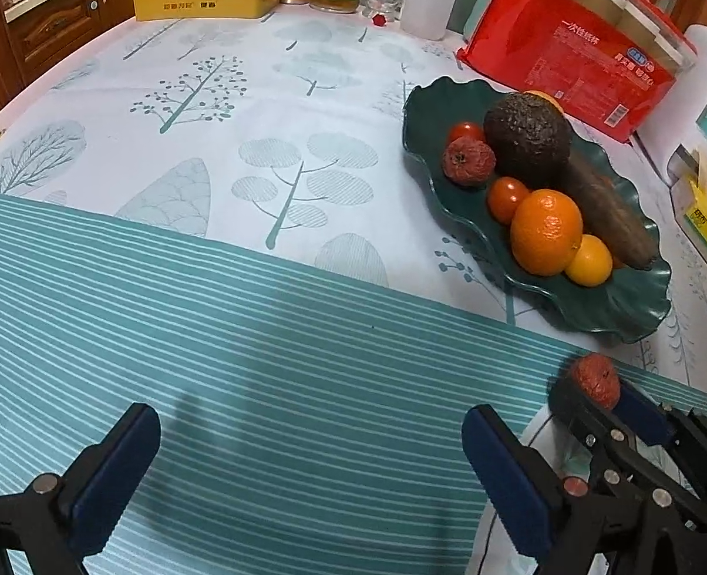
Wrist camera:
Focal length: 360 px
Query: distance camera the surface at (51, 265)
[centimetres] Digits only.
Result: 13.6
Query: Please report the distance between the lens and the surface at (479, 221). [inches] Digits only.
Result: 7.7
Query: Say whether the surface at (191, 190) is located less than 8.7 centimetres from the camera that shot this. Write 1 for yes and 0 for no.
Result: 0
